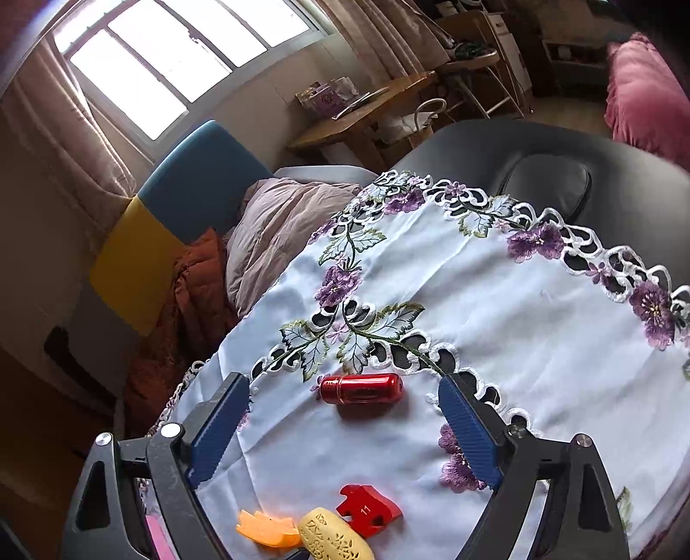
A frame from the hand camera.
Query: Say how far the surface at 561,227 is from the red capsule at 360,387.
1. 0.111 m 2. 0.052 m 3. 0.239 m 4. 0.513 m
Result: 3.
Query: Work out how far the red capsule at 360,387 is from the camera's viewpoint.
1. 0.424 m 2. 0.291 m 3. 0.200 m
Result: 3.
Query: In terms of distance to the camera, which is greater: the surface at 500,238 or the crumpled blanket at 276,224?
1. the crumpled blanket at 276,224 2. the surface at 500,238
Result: 1.
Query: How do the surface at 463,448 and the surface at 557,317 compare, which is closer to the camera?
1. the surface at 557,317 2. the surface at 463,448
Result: 2.
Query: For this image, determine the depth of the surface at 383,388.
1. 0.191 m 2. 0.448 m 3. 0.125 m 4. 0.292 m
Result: 1.
